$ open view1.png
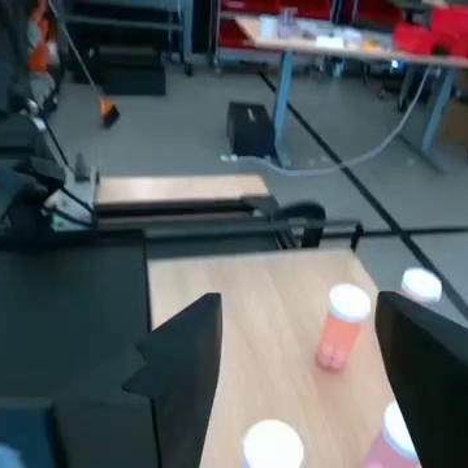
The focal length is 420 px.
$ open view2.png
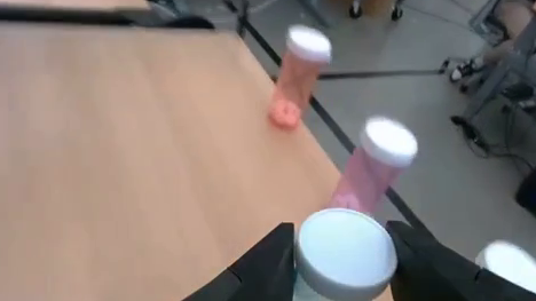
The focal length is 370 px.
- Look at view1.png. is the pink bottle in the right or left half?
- Right
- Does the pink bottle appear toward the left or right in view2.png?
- Right
